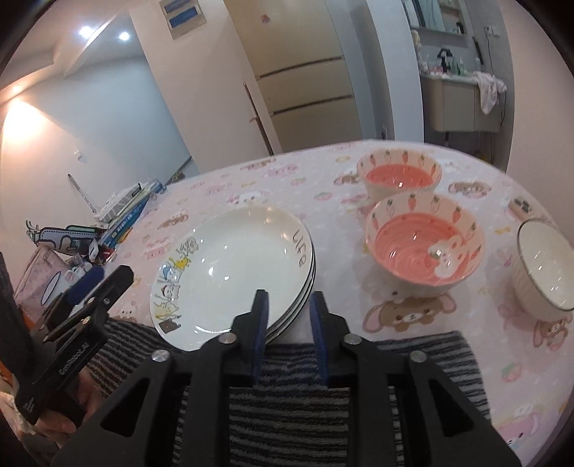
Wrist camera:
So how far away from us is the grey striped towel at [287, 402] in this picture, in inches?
4.8 in
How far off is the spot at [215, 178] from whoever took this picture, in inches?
22.6 in
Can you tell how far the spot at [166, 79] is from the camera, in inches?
52.0 in
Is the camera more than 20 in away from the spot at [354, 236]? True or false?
false
